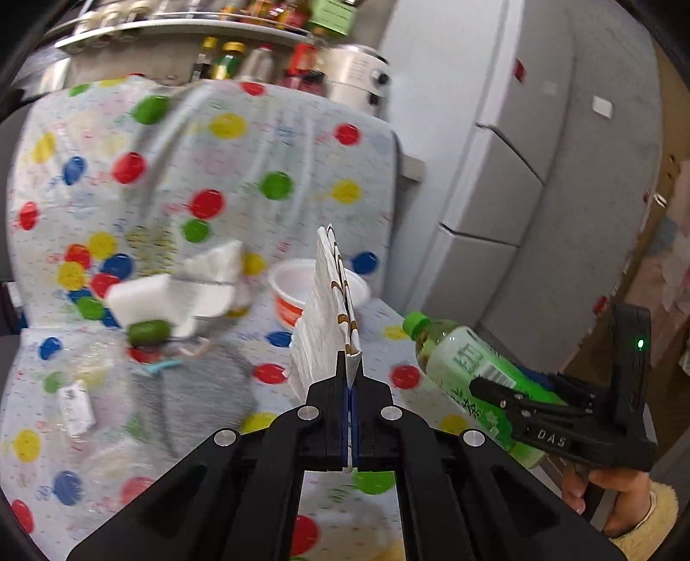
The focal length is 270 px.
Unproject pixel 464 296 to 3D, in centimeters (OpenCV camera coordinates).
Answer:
(36.7, 1.0, 77.3)

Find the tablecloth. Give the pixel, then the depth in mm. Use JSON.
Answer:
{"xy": [267, 142], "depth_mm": 320}

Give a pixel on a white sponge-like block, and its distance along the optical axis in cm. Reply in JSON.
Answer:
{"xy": [142, 297], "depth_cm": 24.8}

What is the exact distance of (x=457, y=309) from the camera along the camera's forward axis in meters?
0.80

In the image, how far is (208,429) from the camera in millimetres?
166

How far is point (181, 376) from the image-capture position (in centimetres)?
21.4

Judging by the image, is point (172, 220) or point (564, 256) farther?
point (564, 256)

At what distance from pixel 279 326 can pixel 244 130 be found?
11.34 inches

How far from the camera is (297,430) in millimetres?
69

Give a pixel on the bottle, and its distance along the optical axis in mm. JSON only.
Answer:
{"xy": [457, 358], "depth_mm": 216}

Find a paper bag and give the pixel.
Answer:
(330, 310)

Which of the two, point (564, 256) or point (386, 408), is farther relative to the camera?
point (564, 256)

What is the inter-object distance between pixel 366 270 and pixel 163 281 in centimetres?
34.3

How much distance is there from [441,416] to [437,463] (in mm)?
278

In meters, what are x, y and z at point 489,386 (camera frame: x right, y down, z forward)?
(0.112, 0.074, 0.179)

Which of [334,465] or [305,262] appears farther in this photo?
[305,262]

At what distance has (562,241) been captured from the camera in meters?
0.74

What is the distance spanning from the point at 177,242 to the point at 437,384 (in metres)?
0.36

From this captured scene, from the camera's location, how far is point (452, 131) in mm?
508

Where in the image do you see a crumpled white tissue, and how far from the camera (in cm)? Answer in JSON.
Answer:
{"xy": [220, 263], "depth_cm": 33.9}

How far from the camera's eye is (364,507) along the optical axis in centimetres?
18.0

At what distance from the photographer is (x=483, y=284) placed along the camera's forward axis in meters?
0.81
